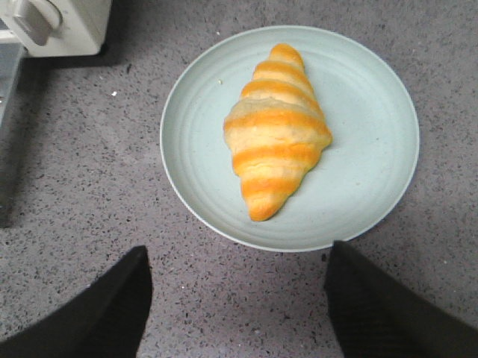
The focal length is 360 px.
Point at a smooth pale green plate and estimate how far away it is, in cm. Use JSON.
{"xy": [361, 177], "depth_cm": 29.4}
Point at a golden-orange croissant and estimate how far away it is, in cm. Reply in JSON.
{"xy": [278, 134], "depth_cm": 26.5}
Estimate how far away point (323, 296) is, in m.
0.264
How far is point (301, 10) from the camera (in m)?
0.372
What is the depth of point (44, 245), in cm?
29.1
